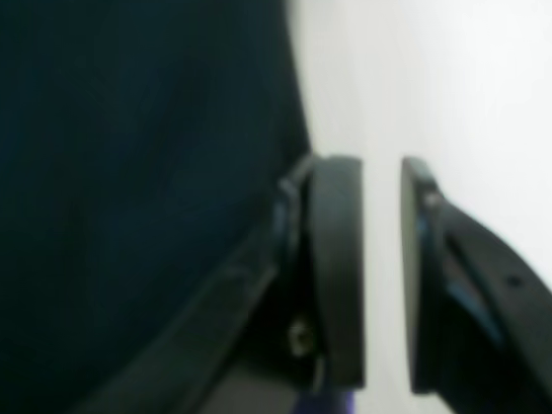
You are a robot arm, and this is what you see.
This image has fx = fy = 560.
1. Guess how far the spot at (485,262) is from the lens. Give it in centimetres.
The camera is 8.0 cm from the spot at (485,262).
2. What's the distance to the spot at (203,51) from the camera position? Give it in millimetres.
The camera is 183 mm from the spot at (203,51).
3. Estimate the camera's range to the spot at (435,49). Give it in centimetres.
Depth: 18.7 cm.
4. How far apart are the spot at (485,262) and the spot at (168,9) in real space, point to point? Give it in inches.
Approximately 5.6 in.
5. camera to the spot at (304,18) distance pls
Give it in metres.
That's 0.197 m.
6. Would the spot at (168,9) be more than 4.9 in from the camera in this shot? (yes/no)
Yes.
